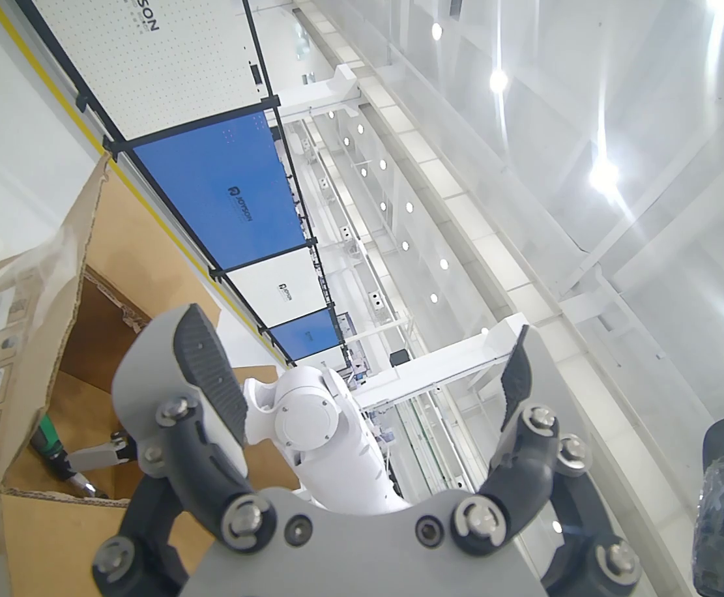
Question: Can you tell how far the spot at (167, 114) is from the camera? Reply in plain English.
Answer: I'd estimate 2.03 m.

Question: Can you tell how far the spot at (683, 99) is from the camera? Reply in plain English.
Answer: I'd estimate 2.86 m.

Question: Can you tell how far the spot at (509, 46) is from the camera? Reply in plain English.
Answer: I'd estimate 4.63 m.

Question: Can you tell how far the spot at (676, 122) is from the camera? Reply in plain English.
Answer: I'd estimate 3.01 m.

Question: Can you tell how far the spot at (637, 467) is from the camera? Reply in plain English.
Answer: I'd estimate 3.99 m.

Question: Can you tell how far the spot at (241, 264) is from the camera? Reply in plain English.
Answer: I'd estimate 3.34 m.

